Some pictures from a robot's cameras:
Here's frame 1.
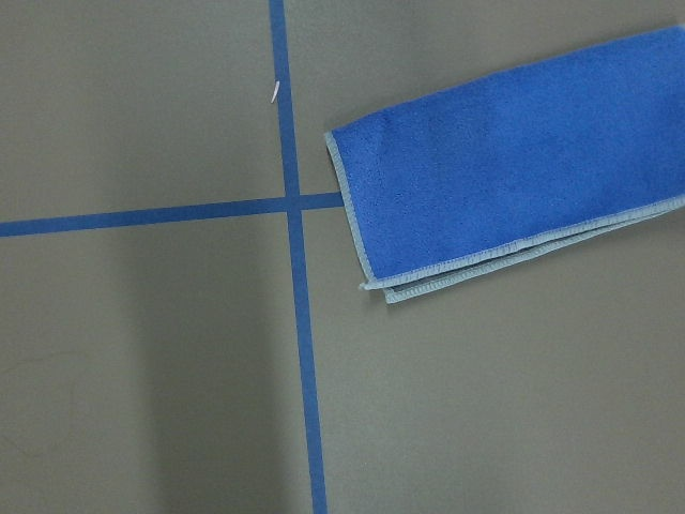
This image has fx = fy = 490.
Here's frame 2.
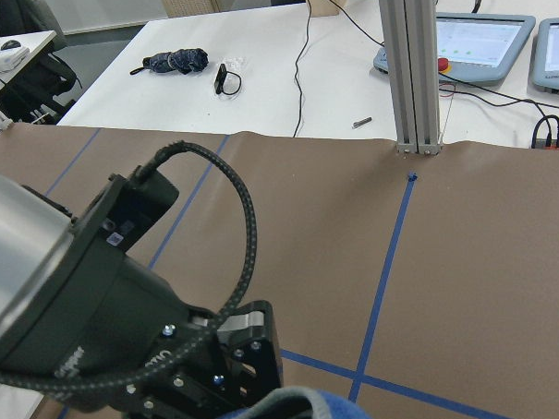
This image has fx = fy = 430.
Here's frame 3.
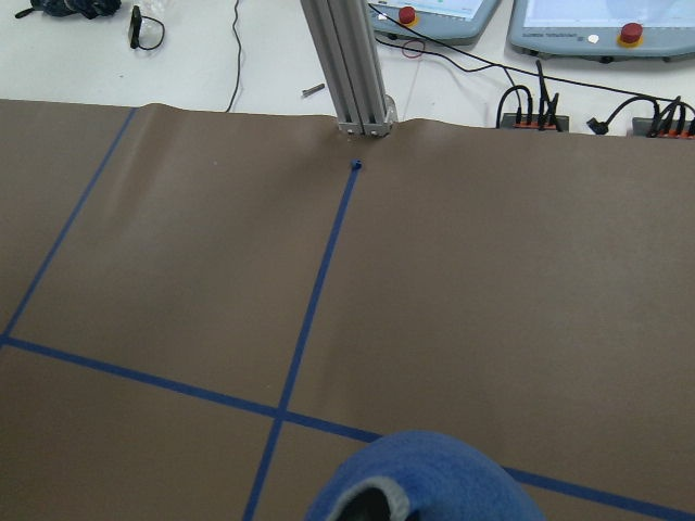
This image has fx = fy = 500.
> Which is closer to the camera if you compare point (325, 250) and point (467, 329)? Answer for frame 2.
Point (467, 329).
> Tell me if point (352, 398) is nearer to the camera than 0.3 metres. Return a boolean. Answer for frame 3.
False
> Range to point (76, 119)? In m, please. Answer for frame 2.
1.408 metres.
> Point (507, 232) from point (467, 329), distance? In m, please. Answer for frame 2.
0.154 metres.
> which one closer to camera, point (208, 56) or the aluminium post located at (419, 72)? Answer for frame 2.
The aluminium post located at (419, 72).
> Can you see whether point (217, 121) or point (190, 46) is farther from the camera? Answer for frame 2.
Point (190, 46).
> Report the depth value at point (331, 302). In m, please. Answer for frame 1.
0.339 metres.
